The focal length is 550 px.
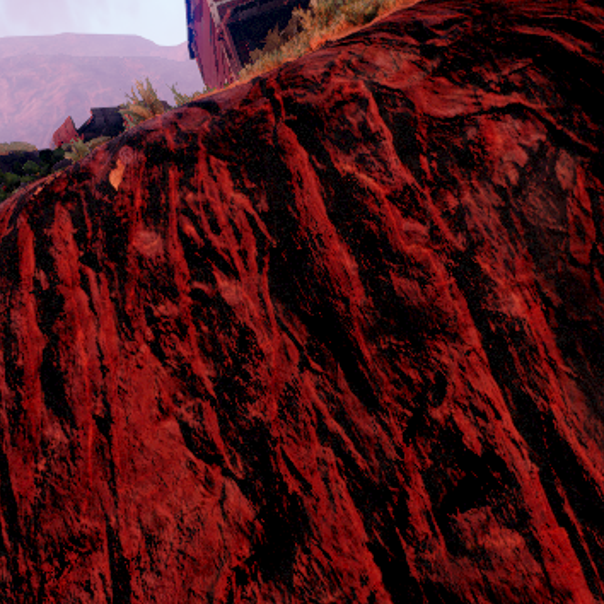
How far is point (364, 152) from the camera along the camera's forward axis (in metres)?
2.65

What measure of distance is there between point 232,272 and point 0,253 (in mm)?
1806

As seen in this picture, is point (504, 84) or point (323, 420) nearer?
point (323, 420)

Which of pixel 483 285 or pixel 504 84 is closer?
pixel 483 285

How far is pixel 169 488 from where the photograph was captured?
7.73ft

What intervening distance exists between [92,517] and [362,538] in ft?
4.11

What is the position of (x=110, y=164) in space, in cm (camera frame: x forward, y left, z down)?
(340, 121, -84)

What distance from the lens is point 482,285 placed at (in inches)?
90.4

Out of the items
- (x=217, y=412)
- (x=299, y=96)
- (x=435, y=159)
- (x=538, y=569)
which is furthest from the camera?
(x=299, y=96)

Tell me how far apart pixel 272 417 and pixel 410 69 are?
1.87m

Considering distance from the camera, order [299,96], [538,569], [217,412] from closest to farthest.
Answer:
1. [538,569]
2. [217,412]
3. [299,96]

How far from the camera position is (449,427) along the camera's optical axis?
2222 millimetres

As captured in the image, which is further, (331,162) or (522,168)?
(331,162)

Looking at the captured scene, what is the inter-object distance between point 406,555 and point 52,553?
164 cm

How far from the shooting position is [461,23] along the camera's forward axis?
308cm

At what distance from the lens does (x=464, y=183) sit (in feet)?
8.12

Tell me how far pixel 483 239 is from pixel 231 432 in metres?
1.32

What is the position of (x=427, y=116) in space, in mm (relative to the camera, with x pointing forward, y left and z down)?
(2693, -556, -831)

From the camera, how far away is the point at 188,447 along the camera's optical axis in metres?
2.40

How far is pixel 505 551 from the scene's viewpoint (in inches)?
81.2

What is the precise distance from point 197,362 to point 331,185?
1040 mm

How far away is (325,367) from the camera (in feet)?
7.78

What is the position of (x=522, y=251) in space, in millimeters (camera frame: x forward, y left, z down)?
(2344, -872, -187)
